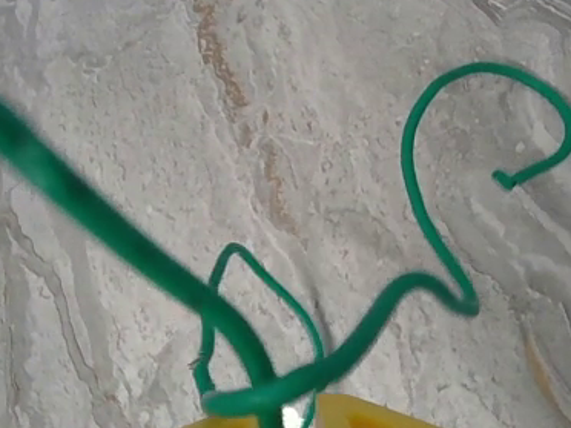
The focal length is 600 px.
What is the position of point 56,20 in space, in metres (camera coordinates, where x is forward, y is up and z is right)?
(0.299, 0.098, -0.116)

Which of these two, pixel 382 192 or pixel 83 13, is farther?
pixel 83 13

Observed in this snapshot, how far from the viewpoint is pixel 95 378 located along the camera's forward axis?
227mm

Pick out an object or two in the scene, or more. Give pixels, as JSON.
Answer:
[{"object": "teal-green cable", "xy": [407, 160]}]

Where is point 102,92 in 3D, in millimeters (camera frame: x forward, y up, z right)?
(265, 54, -82)

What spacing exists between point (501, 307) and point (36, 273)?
0.642 ft

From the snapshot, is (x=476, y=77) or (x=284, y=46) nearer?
(x=476, y=77)

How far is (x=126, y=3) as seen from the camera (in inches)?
10.66

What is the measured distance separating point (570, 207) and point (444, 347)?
4.9 centimetres

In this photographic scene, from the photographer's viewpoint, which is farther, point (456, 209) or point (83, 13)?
point (83, 13)

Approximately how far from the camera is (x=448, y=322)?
0.161 meters

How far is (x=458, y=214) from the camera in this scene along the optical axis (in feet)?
0.546

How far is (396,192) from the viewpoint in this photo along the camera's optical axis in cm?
17.8

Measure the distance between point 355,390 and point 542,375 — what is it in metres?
0.051

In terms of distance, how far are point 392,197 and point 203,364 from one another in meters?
0.082

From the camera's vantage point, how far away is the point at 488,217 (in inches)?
6.36

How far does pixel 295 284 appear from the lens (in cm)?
19.0

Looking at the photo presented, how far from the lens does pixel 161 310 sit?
0.217 m
